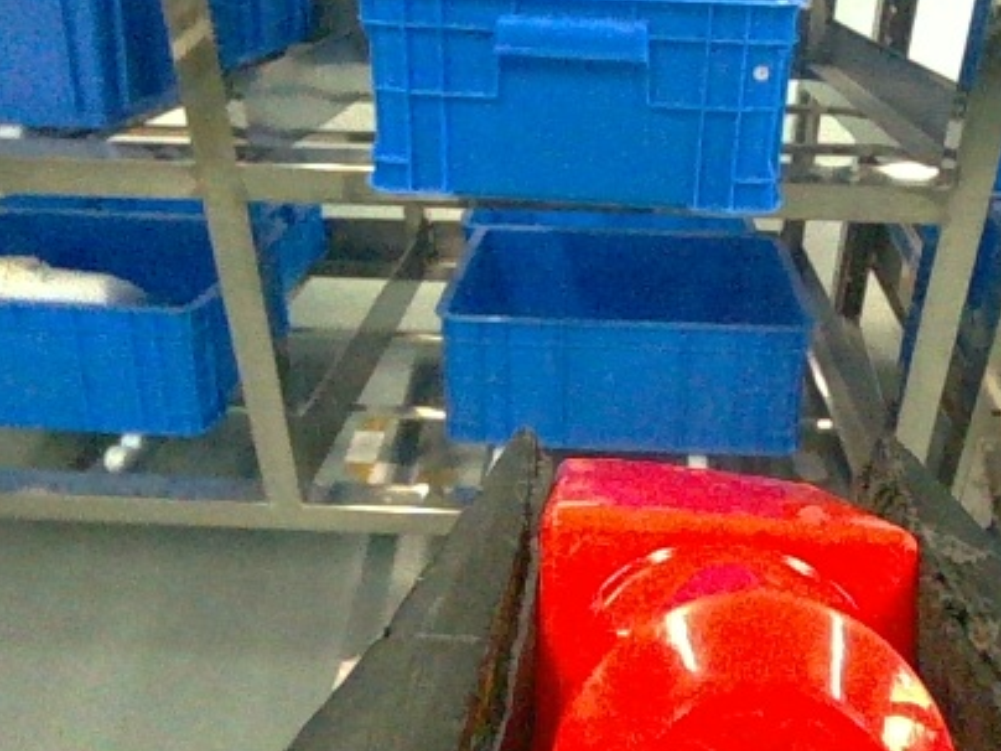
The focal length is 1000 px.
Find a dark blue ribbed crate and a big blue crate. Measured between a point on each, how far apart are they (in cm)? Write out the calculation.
Dark blue ribbed crate: pixel (73, 368), depth ≈ 113.5 cm
Big blue crate: pixel (556, 58), depth ≈ 68.8 cm
Difference in the image plane ≈ 63.1 cm
Depth difference = 113.5 - 68.8 = 44.7 cm
Straight-line distance = sqrt(difference in the image plane^2 + depth difference^2) = sqrt(63.1^2 + 44.7^2) = 77.3 cm
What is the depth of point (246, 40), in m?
1.26
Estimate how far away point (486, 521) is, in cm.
8.2
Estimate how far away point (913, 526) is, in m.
0.08
